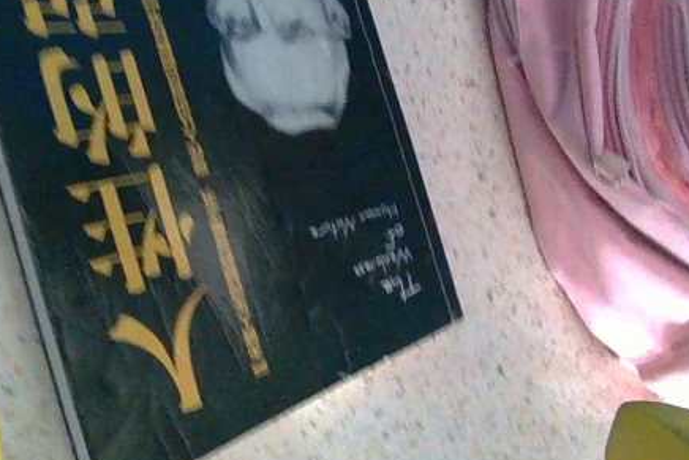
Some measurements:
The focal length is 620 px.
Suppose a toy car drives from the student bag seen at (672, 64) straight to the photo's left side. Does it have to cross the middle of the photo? Yes
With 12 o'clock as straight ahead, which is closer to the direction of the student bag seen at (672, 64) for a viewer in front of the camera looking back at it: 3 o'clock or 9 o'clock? 9 o'clock
